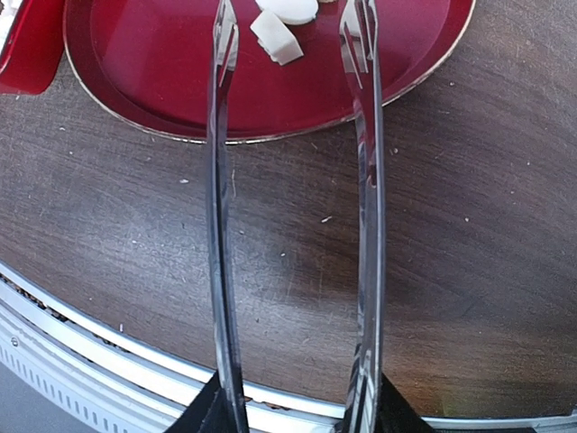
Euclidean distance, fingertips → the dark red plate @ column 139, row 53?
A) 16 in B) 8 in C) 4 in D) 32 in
B) 8 in
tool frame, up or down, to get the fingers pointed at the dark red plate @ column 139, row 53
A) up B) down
A) up
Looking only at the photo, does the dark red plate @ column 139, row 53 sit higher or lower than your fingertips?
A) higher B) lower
A) higher
